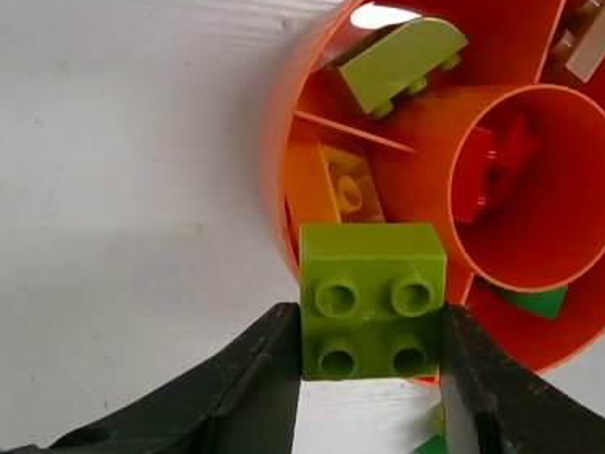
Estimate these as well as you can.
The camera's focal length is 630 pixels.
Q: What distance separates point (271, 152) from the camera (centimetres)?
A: It's 20.7 cm away.
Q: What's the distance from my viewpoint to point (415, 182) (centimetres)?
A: 19.6 cm.
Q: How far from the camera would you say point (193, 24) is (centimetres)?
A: Point (193, 24) sits about 26.6 cm away.
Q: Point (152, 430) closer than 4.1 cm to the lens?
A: No
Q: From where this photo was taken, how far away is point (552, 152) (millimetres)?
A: About 211 mm from the camera.
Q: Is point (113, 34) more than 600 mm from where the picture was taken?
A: No
